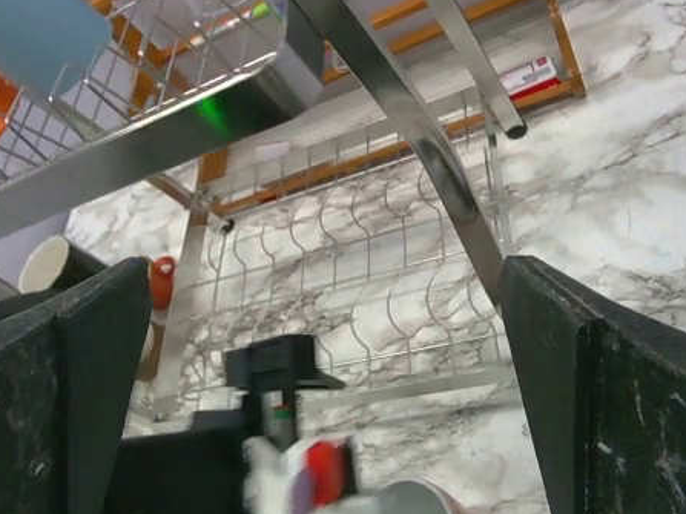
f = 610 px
The light blue cup at pixel (6, 6), left of the hand or right of it? Answer: left
How far past the fingertips, in the pointing direction, is the light blue cup at pixel (6, 6)? Answer: 24.1 cm
